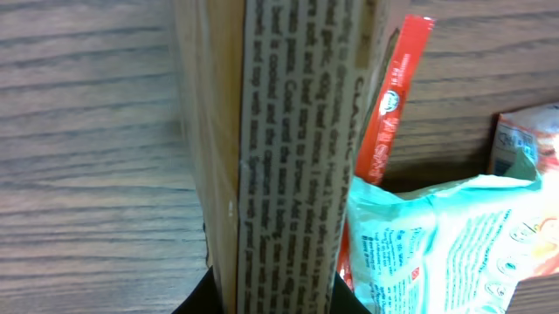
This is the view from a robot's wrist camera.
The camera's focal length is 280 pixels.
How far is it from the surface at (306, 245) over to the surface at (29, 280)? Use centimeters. 13.5 cm
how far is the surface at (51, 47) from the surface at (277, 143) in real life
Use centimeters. 8.7 cm
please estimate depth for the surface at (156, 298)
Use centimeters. 13.5 cm
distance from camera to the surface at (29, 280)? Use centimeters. 12.3 cm
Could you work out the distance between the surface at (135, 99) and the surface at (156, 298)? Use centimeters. 9.6 cm
